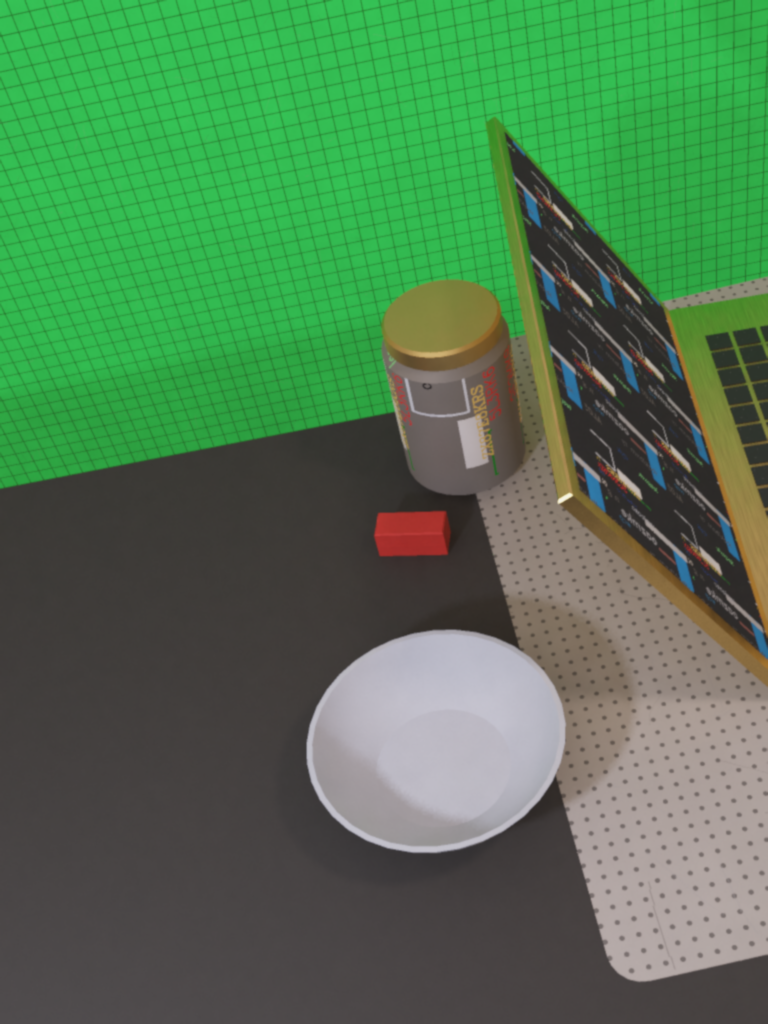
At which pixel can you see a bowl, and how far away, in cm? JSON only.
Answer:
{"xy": [436, 741], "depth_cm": 74.7}

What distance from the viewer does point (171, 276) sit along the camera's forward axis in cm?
128.1

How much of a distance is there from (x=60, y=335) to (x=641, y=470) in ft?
2.576

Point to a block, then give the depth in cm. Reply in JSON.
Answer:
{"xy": [412, 533], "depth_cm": 83.7}

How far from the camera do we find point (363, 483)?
0.906 metres

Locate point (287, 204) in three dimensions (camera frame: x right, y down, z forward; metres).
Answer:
(-0.090, -0.288, 1.235)

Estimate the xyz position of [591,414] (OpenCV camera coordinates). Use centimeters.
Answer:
(10.8, -5.1, 68.4)

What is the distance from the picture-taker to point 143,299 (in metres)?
1.298

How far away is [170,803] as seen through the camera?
0.756m

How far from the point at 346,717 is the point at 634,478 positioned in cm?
21.2

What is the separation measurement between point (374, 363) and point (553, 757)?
0.751 m

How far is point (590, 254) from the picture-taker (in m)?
0.852

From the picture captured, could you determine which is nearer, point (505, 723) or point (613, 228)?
point (505, 723)

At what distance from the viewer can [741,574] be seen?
757mm

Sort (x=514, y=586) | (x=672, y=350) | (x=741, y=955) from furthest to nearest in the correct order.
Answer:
1. (x=672, y=350)
2. (x=514, y=586)
3. (x=741, y=955)

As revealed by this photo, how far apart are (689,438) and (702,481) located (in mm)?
38

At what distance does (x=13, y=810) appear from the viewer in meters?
0.772

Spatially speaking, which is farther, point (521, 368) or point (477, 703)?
point (521, 368)

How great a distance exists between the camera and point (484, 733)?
2.445ft
